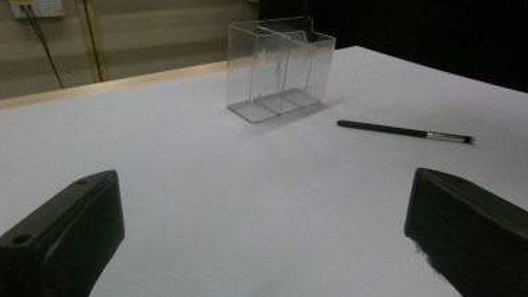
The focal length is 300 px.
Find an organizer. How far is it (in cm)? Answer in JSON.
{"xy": [280, 53], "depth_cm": 32.3}
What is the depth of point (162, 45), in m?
1.532
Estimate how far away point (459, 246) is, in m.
0.072
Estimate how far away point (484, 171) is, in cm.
29.8
